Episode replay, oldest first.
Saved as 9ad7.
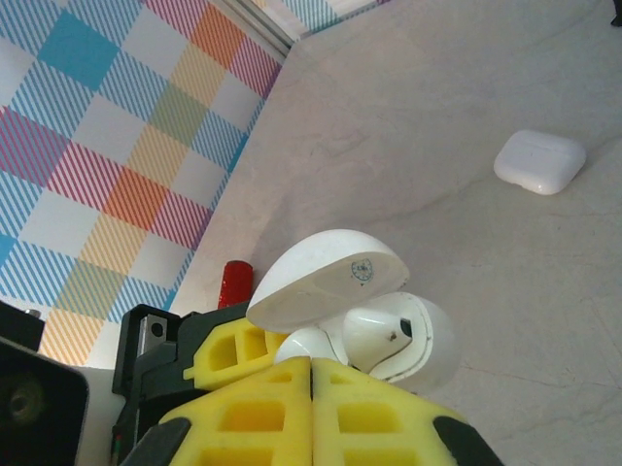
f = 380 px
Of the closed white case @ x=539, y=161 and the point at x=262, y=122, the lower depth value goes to the closed white case @ x=539, y=161.
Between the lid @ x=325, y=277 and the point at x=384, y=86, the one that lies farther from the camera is the point at x=384, y=86.
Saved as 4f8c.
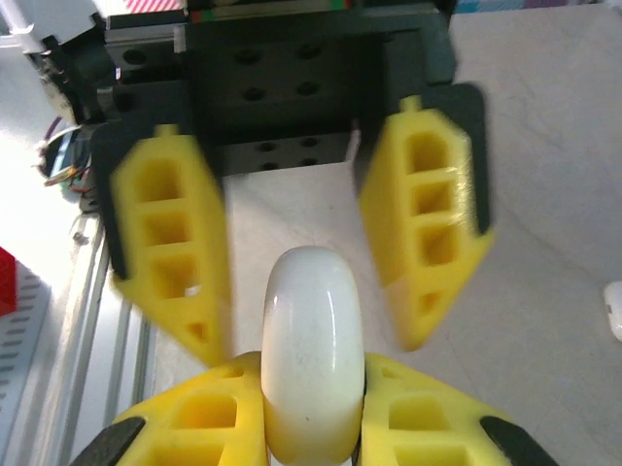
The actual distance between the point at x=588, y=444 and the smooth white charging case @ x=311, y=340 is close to 33cm.
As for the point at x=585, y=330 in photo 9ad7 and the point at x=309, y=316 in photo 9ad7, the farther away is the point at x=585, y=330 in photo 9ad7.
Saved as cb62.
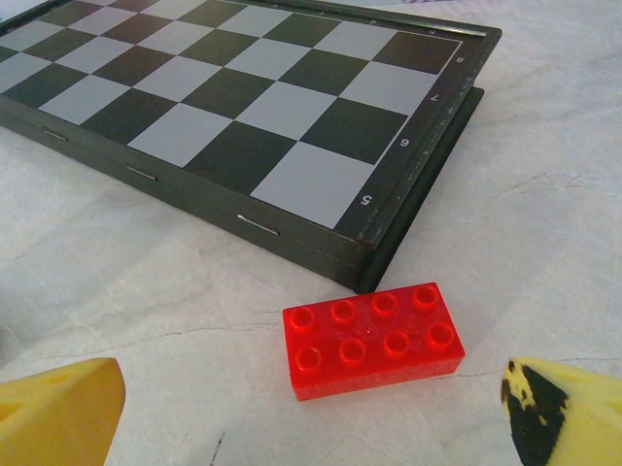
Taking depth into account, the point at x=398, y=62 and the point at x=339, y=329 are 16cm apart.
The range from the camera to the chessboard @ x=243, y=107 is 21cm.
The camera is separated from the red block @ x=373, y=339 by 14cm.
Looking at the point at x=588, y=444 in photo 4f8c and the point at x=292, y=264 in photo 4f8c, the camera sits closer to the point at x=292, y=264 in photo 4f8c.
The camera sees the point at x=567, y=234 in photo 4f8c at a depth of 39cm.
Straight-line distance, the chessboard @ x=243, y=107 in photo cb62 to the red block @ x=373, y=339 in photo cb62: 14cm.
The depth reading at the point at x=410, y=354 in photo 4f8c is 32cm.
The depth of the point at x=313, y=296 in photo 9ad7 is 10cm.
